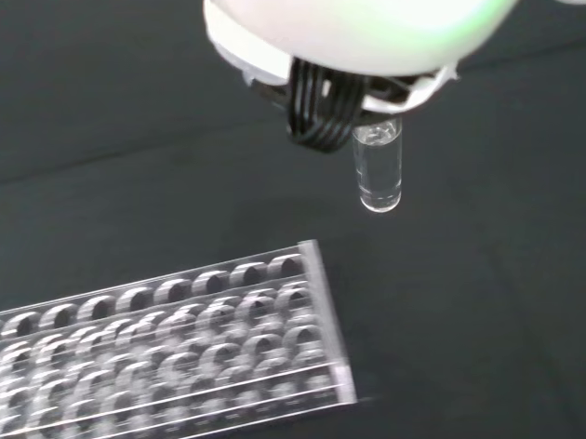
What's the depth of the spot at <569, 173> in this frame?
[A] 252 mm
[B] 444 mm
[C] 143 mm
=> B
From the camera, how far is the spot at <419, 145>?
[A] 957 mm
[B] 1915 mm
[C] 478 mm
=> C
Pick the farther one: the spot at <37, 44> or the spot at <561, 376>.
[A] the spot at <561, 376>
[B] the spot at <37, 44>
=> B
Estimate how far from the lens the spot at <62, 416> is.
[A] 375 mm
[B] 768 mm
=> A
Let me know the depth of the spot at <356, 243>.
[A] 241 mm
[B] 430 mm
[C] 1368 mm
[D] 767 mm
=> B
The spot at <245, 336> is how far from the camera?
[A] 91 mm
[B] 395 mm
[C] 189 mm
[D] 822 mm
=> B
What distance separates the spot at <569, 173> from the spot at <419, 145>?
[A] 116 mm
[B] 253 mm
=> A
